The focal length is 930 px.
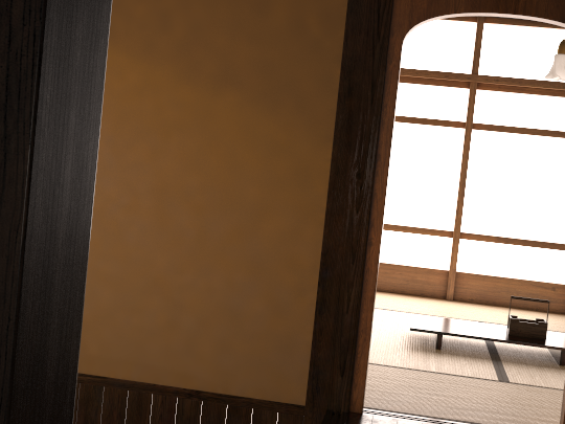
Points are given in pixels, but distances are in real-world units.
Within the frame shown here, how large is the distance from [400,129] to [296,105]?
8419mm

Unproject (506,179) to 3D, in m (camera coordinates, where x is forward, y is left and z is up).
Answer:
(12.55, -3.03, 0.44)

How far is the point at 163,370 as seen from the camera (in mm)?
4582

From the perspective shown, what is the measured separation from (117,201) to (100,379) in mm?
890

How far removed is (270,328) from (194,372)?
443 mm

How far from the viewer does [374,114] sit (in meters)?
4.36

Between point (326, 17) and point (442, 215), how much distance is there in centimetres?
853

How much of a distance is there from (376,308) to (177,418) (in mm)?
3319

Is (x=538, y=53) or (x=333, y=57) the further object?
(x=538, y=53)

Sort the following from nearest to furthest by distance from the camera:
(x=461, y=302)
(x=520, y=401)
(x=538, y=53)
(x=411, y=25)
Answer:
(x=411, y=25) → (x=520, y=401) → (x=461, y=302) → (x=538, y=53)

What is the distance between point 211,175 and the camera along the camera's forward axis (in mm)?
4495

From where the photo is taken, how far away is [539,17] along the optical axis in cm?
423

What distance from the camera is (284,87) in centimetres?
442

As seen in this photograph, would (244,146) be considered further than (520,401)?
No

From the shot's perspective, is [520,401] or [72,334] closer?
[72,334]

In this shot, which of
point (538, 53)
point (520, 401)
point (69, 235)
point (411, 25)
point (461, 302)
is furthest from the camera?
point (538, 53)

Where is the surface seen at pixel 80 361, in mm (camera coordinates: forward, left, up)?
(4644, 1013, -748)

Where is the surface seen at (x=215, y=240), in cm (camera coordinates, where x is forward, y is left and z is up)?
(451, 33, -14)

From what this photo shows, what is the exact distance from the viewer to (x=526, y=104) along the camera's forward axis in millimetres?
12530

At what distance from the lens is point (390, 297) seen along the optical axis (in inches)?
327

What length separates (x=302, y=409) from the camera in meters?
4.48

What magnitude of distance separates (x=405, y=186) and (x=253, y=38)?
332 inches

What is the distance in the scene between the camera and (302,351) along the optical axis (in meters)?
4.47
